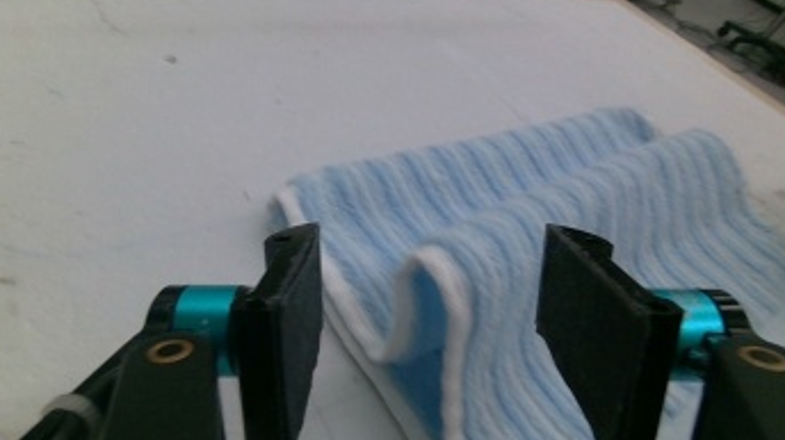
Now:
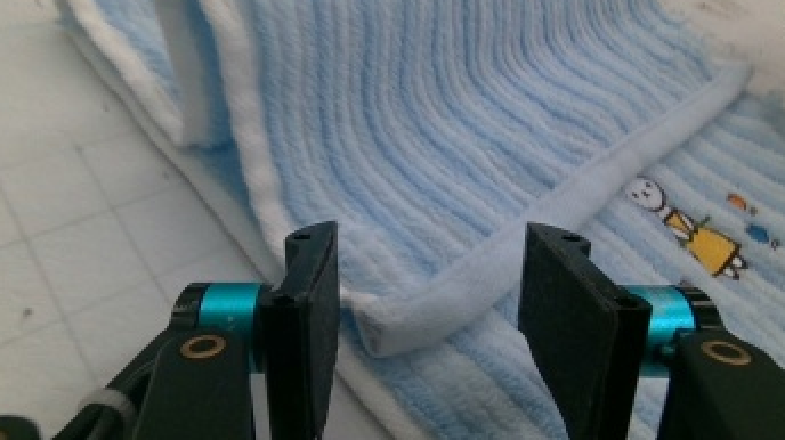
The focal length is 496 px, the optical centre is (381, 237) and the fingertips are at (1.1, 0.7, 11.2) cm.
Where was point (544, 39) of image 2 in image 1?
[652, 248]
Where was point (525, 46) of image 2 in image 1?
[637, 257]
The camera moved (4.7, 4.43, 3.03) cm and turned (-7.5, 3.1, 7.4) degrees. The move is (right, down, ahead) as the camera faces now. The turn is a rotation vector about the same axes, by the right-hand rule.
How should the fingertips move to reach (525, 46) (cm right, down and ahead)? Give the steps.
Match in image 1: (637, 257)
Lens distortion: small
With the camera's turn undone = (637, 257) rotated by (7.5, -3.1, -7.4) degrees = (602, 162)
Shift in y = 162 - 46 = 116 px
Pixels from centre = 162 - 237 = -75 px
Depth = (focal length * move down - pixels from centre * move ahead) / shift = (496 * 4.43 - (-75) * 3.03) / 116 = (2197.28 - (-227.25)) / 116 = 2424.53 / 116 = 20.9 cm
Right of the camera = (x - centre x) * depth / focal length = (525 - 381) * 20.9 / 496 = 6.1 cm
Down from the camera = (y - centre y) * depth / focal length = (46 - 237) * 20.9 / 496 = -8.0 cm
Offset = (right, down, depth) - fingertips = (6.1, -8.0, 20.9) - (1.1, 0.7, 11.2) = (5.0, -8.7, 9.7) cm
Between the fingers? no
